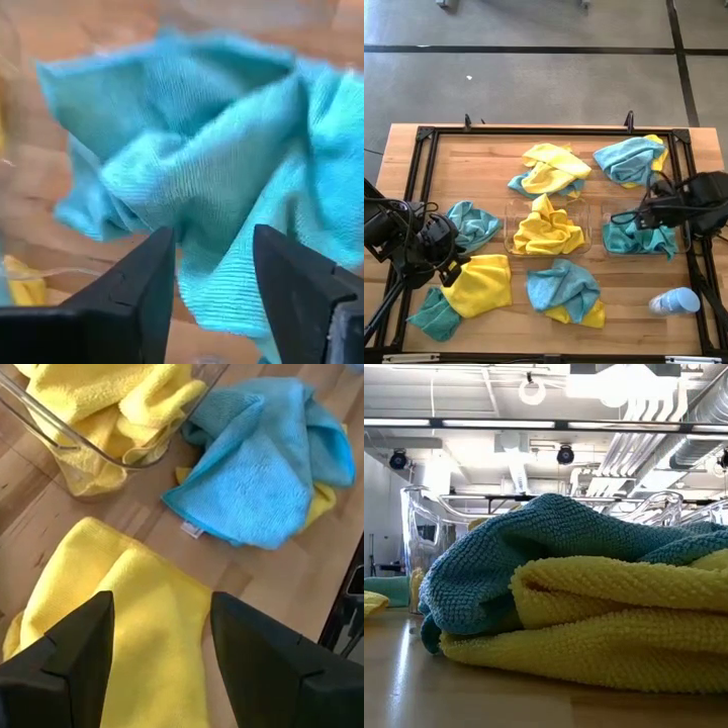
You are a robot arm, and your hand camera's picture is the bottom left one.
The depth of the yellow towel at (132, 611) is 26.6 cm.
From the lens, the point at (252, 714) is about 8.0 cm away.
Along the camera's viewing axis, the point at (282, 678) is 6.7 cm out.
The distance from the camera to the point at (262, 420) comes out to 34.5 cm.
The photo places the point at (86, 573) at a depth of 26.4 cm.
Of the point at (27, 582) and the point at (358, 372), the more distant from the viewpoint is the point at (358, 372).
